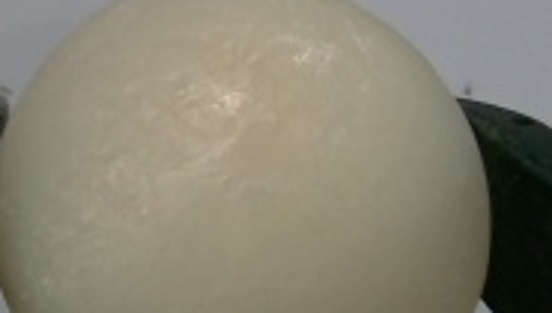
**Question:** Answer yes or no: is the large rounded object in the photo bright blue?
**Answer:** No, it is a pale cream colour.

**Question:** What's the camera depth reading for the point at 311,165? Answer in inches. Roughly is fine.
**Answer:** 3 inches

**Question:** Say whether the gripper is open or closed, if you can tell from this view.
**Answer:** The view doesn't show enough of the gripper to tell whether it is open or closed.

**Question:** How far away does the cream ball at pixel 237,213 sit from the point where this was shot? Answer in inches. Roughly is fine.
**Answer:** 3 inches

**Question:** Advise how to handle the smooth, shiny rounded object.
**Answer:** Grip gently but securely; it may slip.

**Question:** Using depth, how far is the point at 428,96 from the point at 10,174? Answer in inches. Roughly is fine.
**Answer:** 2 inches

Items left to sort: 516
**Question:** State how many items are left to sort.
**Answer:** There are 516 items left to sort.

